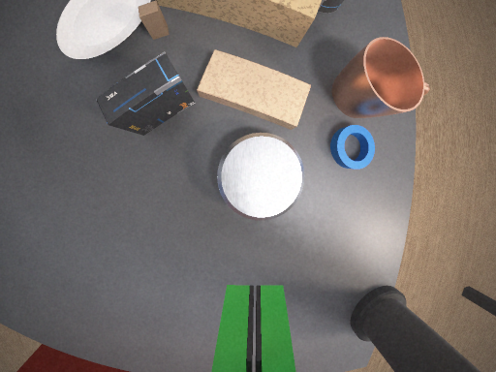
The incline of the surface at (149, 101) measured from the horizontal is 89 degrees.
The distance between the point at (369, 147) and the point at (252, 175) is 5 inches.
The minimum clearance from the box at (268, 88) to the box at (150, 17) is 3 inches.
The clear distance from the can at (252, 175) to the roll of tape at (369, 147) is 2 inches.
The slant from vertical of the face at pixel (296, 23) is 0 degrees.
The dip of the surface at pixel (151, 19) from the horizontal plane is 90 degrees.
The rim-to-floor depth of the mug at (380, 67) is 3 inches.
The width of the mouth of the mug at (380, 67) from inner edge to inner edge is 3 inches.
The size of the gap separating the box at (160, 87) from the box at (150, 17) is 3 inches.
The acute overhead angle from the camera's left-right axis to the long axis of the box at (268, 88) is 20 degrees.
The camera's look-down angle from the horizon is 83 degrees.
